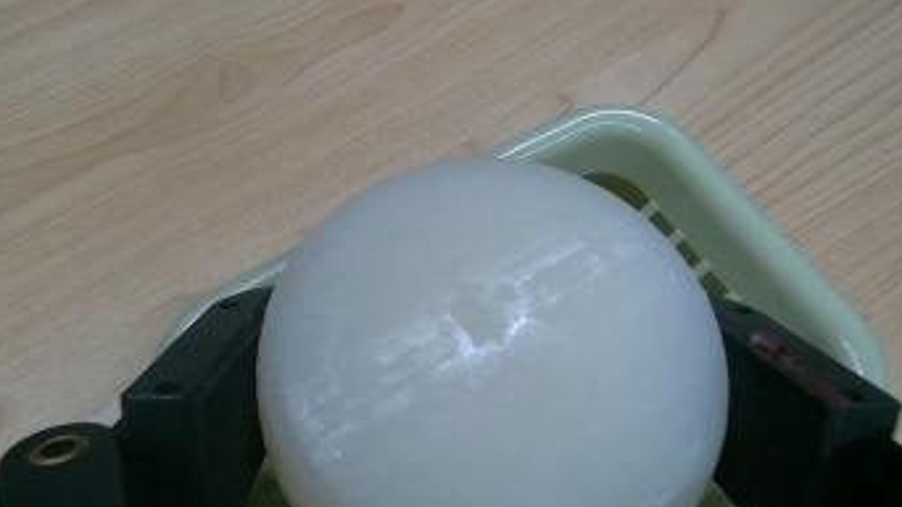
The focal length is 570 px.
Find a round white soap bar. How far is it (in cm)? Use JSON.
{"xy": [491, 368], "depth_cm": 7.0}
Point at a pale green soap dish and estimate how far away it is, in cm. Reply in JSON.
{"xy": [618, 146], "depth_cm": 12.6}
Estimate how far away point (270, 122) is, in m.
0.163
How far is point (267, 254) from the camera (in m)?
0.146
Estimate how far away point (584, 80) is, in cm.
17.0
